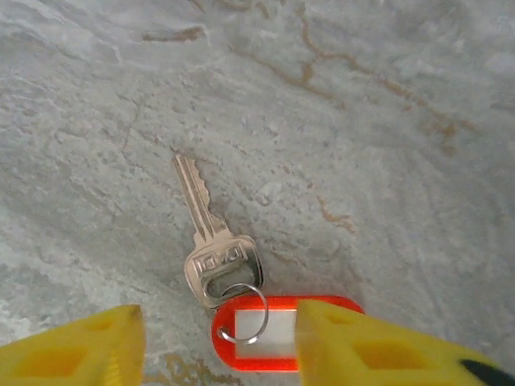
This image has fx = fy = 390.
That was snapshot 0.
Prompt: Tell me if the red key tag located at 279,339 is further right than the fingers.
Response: Yep

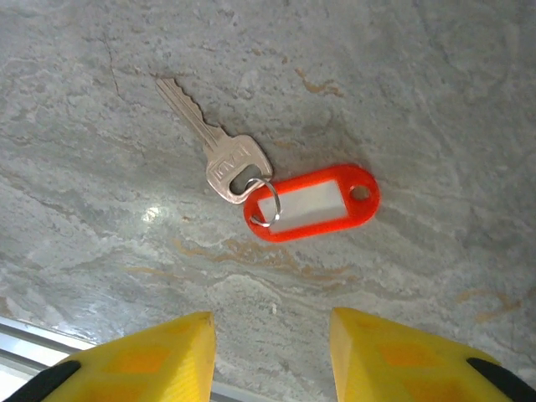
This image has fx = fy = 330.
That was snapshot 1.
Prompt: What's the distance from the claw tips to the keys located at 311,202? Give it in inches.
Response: About 1.7in

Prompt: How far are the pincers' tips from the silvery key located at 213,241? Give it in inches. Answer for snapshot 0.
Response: About 1.5in

